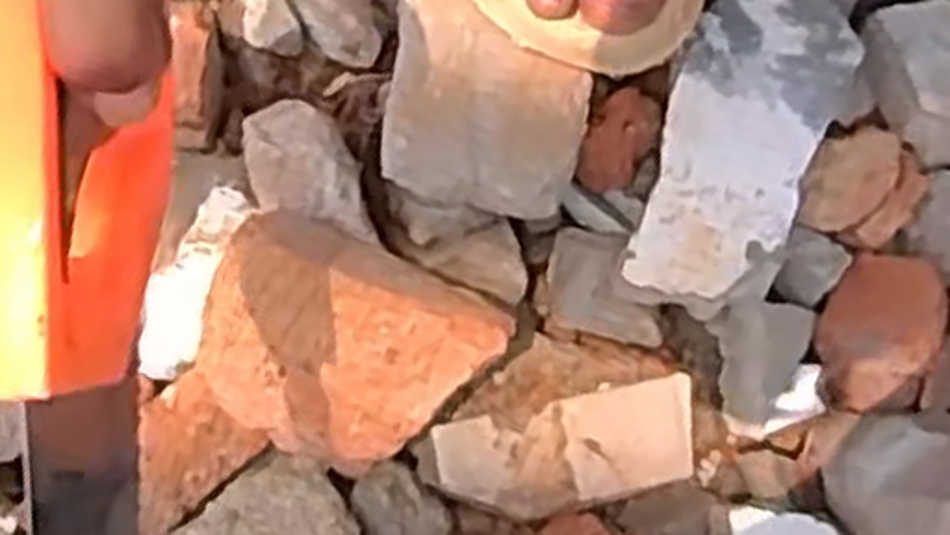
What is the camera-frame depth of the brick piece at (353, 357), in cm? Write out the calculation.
Edges: (230, 240), (490, 369)
Physical size parallel to the image plane ≈ 10.4 cm
Size in the image = √((490 - 230)² + (369 - 240)²) = 290 px
Focal length ≈ 1330 px
Depth = focal length × physical size / size in the image = 1330 × 10.4 / 290 = 47.7 cm
